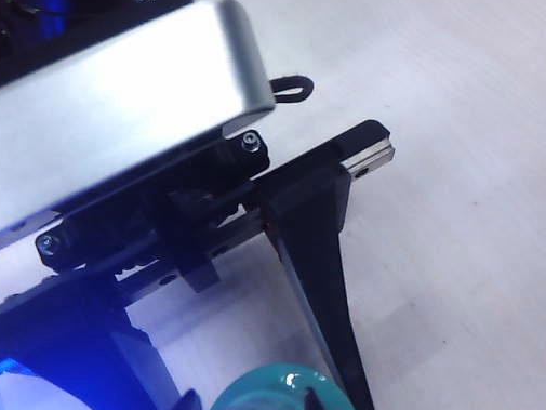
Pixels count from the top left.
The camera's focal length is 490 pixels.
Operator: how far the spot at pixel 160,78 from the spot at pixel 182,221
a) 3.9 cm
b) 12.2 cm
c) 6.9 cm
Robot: c
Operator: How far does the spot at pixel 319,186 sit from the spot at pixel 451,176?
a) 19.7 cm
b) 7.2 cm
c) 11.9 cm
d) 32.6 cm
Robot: c
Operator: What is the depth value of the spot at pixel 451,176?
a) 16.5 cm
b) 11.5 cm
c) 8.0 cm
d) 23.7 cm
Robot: d
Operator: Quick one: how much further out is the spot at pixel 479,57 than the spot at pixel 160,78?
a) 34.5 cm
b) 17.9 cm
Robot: b
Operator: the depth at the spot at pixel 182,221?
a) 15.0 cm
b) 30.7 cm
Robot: a
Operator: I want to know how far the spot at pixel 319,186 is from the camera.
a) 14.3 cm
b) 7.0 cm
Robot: a
